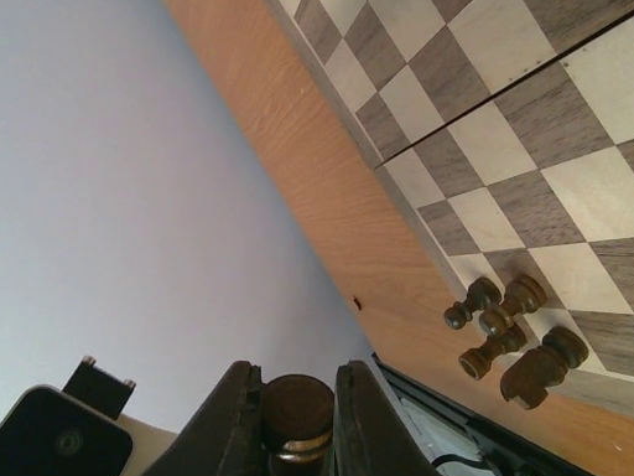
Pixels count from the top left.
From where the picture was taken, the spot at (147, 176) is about 578 millimeters away.
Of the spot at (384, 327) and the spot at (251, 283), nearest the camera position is the spot at (384, 327).
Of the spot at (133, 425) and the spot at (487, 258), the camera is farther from the spot at (487, 258).
